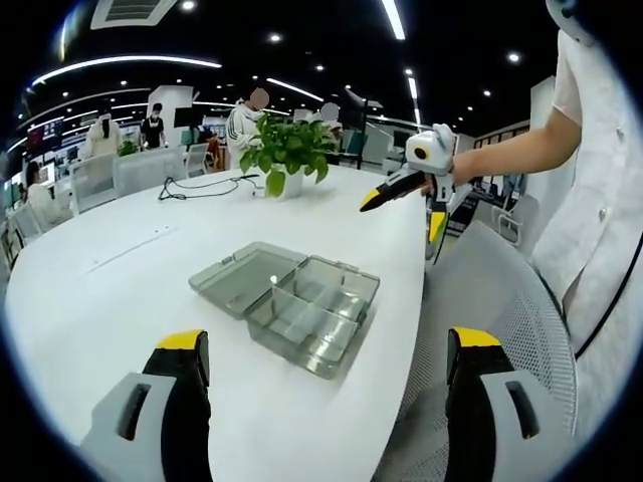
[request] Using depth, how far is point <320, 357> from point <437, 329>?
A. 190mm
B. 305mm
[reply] A.
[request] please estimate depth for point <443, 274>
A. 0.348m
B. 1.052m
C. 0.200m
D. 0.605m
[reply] A.
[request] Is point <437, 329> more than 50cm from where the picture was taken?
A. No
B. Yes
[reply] A.
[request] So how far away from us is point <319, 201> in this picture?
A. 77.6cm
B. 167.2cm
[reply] A.
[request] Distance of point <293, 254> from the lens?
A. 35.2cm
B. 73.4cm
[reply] A.
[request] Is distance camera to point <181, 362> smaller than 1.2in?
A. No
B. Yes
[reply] A.
